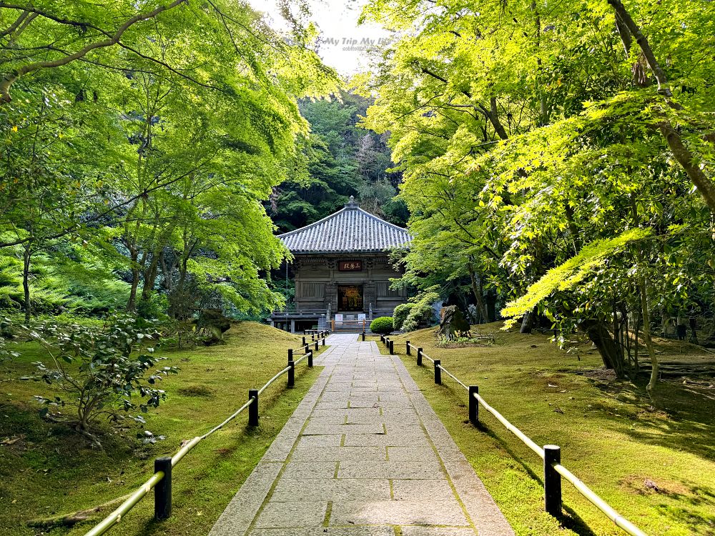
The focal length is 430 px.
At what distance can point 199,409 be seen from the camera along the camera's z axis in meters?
6.22

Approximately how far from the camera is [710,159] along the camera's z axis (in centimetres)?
346

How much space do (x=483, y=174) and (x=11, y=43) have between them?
833 centimetres

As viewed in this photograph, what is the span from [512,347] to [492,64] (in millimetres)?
7792

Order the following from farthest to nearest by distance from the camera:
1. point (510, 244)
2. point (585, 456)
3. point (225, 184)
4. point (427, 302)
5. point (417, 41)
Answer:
point (427, 302) > point (225, 184) > point (417, 41) > point (510, 244) > point (585, 456)

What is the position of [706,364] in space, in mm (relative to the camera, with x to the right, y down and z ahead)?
(6203, 1721, 7566)

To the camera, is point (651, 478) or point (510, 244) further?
point (510, 244)

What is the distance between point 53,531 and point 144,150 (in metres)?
8.11

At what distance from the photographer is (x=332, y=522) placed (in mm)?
3027

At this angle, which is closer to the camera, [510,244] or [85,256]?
[510,244]

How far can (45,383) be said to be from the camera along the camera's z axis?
20.0 feet

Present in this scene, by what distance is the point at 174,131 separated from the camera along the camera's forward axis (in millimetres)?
9391

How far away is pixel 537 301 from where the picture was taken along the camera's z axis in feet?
14.3

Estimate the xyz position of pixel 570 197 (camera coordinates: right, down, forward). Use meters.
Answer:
(2.08, -0.69, 4.16)

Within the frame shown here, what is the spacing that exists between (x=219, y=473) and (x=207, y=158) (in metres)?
6.26

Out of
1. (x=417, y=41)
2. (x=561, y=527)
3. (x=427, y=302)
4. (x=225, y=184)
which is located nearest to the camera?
(x=561, y=527)

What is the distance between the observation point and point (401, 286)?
72.4 feet

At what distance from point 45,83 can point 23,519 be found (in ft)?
18.6

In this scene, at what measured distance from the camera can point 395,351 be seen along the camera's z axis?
13.6m

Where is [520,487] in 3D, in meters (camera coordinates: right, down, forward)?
(1.37, 1.85, 3.59)

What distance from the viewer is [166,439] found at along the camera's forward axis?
4957 millimetres

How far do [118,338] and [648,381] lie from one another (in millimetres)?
7625

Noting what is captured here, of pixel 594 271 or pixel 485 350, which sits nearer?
pixel 594 271
